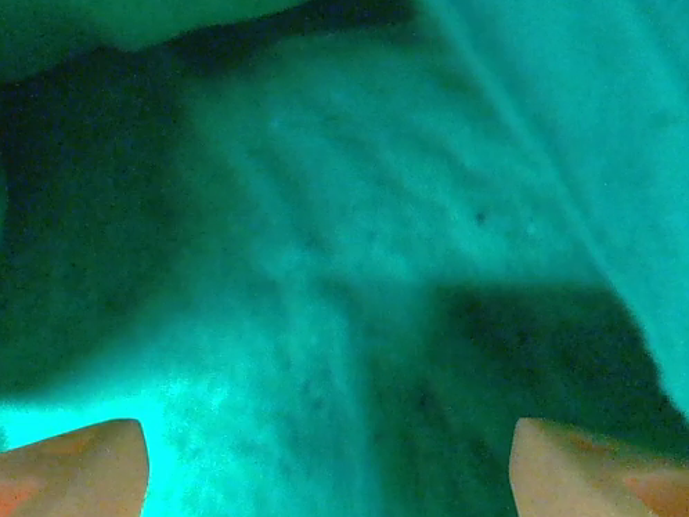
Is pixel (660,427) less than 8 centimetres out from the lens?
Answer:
No
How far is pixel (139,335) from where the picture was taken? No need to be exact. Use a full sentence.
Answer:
From where the picture was taken, pixel (139,335) is about 16 centimetres away.
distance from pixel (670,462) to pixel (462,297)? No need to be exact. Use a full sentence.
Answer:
A straight line from pixel (670,462) to pixel (462,297) would be 6 centimetres long.
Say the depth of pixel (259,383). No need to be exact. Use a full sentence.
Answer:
In this image, the depth of pixel (259,383) is roughly 14 centimetres.
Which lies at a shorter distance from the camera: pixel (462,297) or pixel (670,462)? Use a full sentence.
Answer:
Depth-wise, of pixel (462,297) and pixel (670,462), the nearer is pixel (670,462).
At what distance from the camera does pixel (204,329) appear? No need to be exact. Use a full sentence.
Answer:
Seen from the camera, pixel (204,329) lies at a depth of 16 centimetres.
